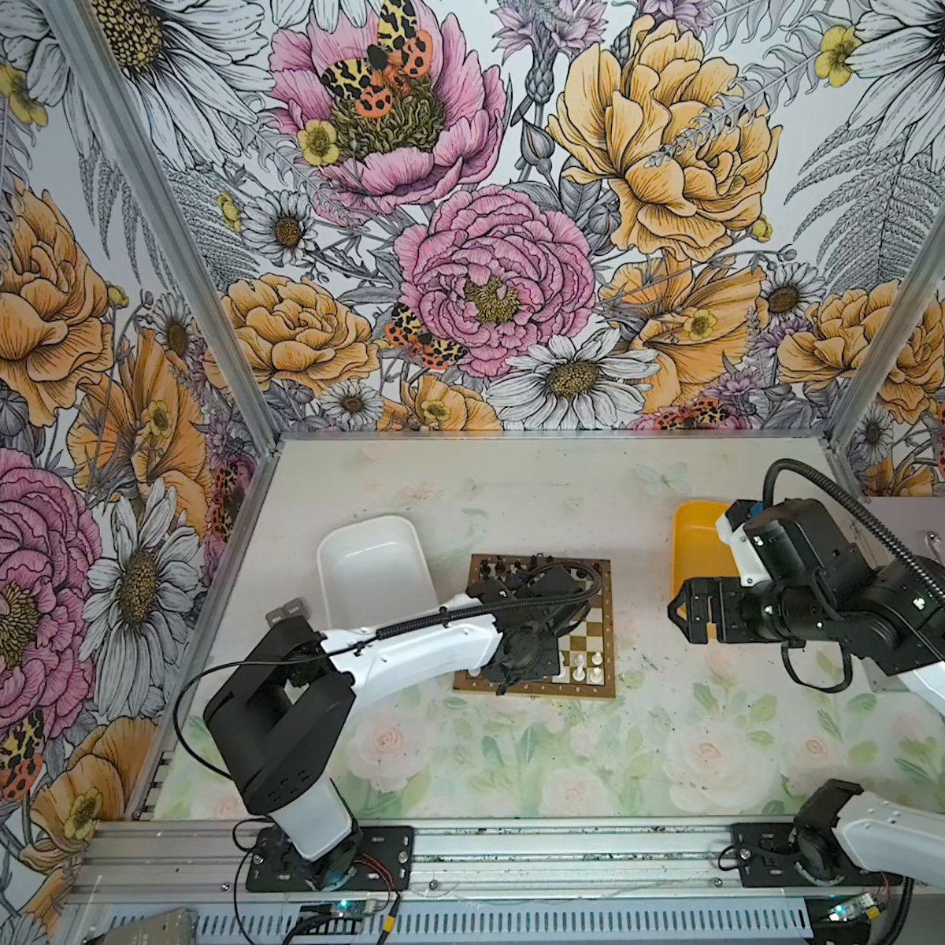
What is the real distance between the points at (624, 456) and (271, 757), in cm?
90.4
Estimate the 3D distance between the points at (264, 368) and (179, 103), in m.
0.452
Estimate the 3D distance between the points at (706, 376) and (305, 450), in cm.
83.2
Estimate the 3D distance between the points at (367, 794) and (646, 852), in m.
0.373
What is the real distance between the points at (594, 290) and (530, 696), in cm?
68.2
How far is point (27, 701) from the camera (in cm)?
67.1
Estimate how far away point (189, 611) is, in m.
1.004
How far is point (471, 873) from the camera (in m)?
0.744
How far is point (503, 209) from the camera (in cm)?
93.6
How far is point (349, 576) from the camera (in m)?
1.024
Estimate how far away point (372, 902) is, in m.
0.716
